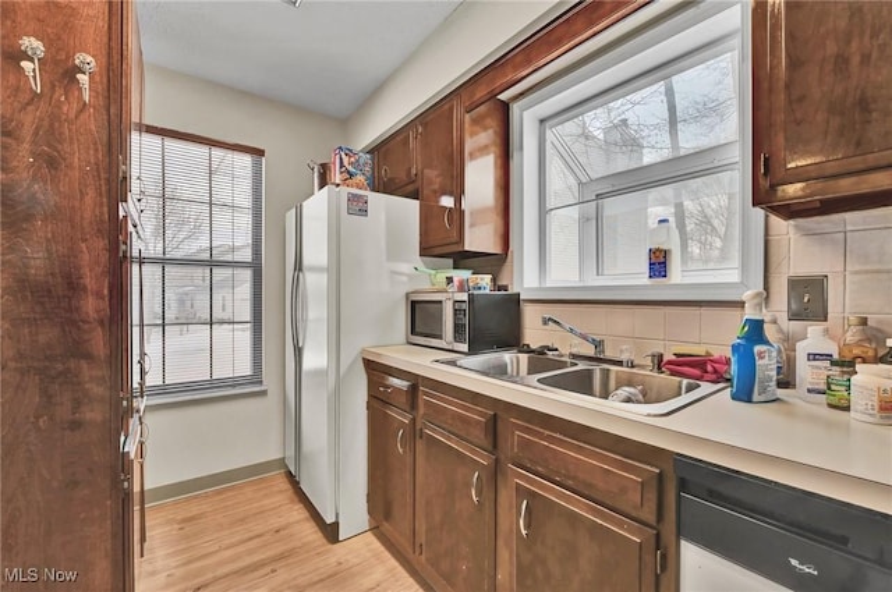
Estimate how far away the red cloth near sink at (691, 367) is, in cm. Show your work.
Opposite edges: (662, 369), (730, 367)
True span ≈ 21.5 cm
Span in pixels = √((730 - 662)² + (369 - 367)²) = 68 px
Focal length ≈ 390 px
Depth = focal length · true span / span in pixels = 390 · 21.5 / 68 = 123.3 cm
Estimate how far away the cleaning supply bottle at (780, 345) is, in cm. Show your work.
Opposite edges: (770, 312), (788, 387)
True span ≈ 23.0 cm
Span in pixels = √((788 - 770)² + (387 - 312)²) = 77 px
Depth = focal length · true span / span in pixels = 390 · 23.0 / 77 = 116.5 cm
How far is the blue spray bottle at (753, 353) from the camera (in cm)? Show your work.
Opposite edges: (754, 290), (753, 403)
True span ≈ 28.6 cm
Span in pixels = √((754 - 753)² + (403 - 290)²) = 113 px
Depth = focal length · true span / span in pixels = 390 · 28.6 / 113 = 98.7 cm
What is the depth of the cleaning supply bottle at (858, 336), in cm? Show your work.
Opposite edges: (858, 315), (858, 363)
True span ≈ 12.1 cm
Span in pixels = 363 - 315 = 48 px
Depth = focal length · true span / span in pixels = 390 · 12.1 / 48 = 98.3 cm
